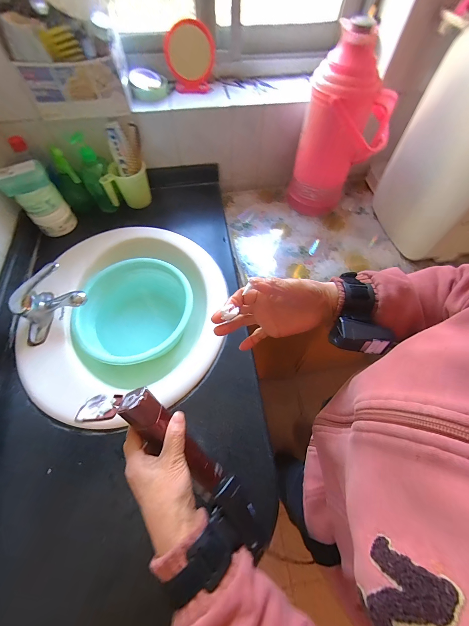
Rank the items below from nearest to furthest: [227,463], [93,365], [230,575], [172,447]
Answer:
[230,575] < [172,447] < [227,463] < [93,365]

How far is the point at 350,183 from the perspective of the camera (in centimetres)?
84.8

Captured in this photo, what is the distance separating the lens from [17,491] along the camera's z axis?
0.416 metres

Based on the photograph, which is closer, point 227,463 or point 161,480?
point 161,480

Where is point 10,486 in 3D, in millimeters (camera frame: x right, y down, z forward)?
(-364, 281, 418)

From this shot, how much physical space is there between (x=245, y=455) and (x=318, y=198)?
2.179 ft

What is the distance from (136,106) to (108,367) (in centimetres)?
62.0

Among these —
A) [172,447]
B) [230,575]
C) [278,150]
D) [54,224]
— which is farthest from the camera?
[278,150]

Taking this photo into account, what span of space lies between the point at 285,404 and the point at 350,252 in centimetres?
77.9

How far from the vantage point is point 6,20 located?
454 millimetres

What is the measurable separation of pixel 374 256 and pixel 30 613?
917 mm

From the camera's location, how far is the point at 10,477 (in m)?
0.424

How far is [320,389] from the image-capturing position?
3.902ft

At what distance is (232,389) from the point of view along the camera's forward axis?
19.63 inches

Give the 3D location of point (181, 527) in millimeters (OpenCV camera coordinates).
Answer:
(-50, 203, 244)

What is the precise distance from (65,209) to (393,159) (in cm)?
85.7

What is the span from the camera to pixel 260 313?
13.16 inches

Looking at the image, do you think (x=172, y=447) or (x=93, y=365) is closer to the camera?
(x=172, y=447)

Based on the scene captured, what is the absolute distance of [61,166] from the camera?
0.586 m

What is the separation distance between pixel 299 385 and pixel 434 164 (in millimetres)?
926

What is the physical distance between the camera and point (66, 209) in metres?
0.650

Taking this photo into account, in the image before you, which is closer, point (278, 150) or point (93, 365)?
point (93, 365)

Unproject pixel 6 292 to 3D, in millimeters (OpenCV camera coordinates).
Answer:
(-482, -43, 544)
